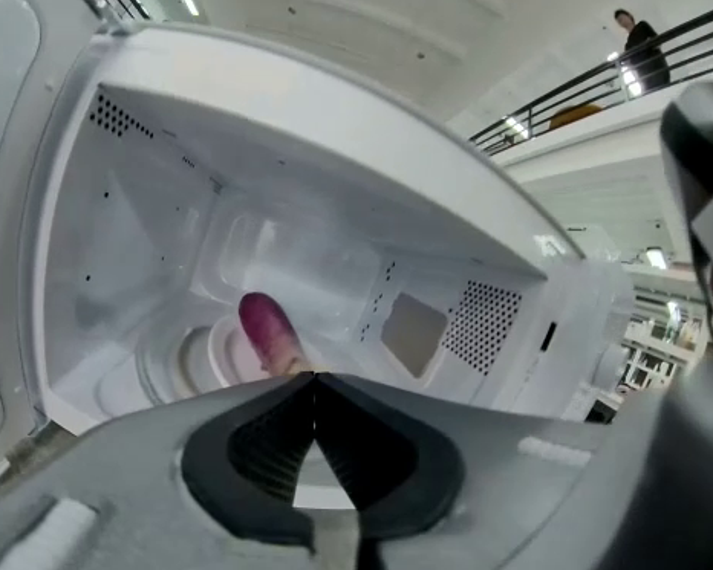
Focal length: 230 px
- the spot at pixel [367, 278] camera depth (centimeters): 39.5
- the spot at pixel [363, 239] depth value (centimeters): 37.7
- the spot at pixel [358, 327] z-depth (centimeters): 39.6
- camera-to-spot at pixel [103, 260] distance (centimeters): 11.5
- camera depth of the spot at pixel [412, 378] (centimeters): 23.9
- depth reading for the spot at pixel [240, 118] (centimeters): 7.4
